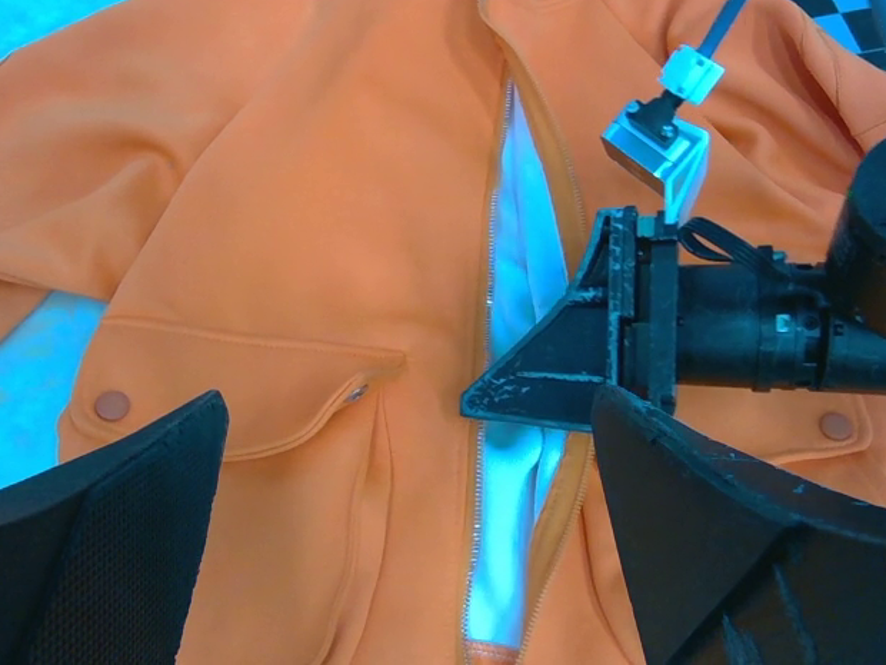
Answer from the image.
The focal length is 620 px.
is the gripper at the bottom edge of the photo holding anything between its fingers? no, nothing's gripped
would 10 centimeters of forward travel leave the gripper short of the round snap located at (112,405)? no
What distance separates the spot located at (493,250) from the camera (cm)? about 37.7 centimeters
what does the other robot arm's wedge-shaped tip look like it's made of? it looks like hard black plastic or painted metal with some scuffs on it.
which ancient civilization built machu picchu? the inca
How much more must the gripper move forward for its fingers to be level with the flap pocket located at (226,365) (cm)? about 11.2 centimeters
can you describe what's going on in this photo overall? an orange garment is laid out on a bright blue surface, with its front partly open and a blue lining showing. a second black robot arm reaches in from the right over the opening, and two dark gripper fingers poke up from the bottom edge.
